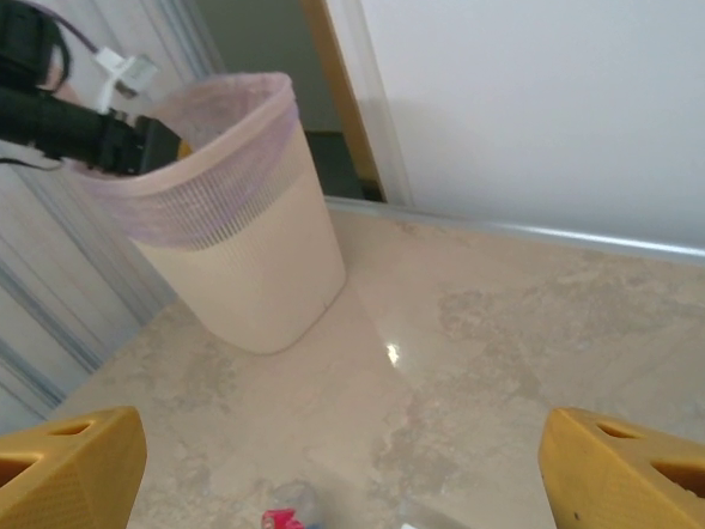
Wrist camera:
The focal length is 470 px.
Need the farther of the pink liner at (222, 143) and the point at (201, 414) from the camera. the point at (201, 414)
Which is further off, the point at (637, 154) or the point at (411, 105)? the point at (411, 105)
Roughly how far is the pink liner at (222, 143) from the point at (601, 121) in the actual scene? ~0.471 meters
